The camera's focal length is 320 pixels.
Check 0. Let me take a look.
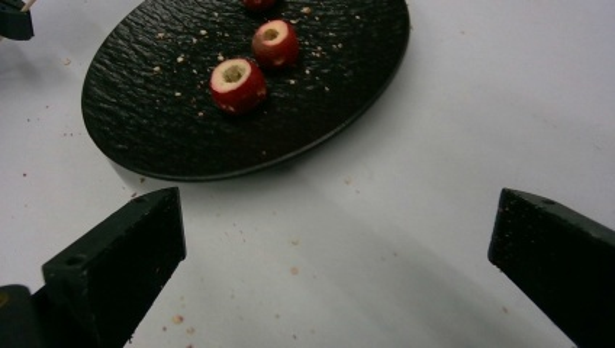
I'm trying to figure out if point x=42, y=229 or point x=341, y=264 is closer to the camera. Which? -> point x=341, y=264
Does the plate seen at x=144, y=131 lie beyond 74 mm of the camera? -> Yes.
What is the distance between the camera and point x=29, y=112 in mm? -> 234
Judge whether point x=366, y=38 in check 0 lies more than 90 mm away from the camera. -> Yes.
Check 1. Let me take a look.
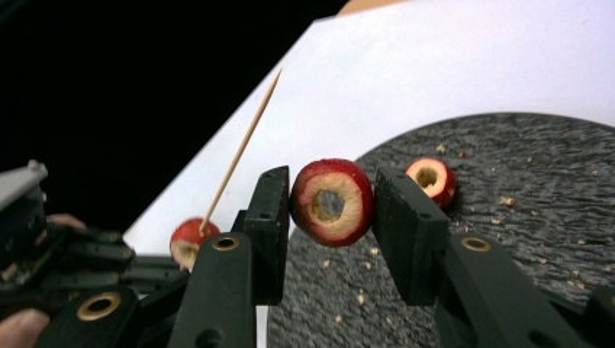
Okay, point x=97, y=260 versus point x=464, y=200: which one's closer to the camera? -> point x=464, y=200
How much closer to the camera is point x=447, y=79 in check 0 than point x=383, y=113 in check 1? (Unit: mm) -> 107
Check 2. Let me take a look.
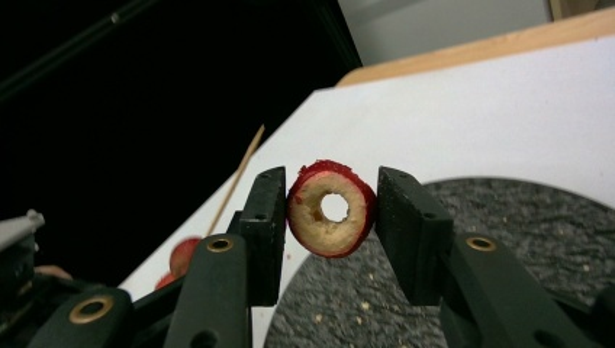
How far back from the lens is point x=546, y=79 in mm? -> 271
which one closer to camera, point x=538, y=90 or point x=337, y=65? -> point x=538, y=90
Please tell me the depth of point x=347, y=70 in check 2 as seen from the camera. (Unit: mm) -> 1440
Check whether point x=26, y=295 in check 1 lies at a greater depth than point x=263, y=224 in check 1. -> Yes.
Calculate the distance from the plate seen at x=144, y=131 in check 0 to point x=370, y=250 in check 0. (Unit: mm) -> 140
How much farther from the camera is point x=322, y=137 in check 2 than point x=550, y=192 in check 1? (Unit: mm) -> 291
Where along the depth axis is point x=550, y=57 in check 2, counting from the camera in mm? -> 289
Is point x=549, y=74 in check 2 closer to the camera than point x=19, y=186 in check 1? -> No.
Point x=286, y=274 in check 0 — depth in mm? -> 140
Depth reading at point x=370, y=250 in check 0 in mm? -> 139
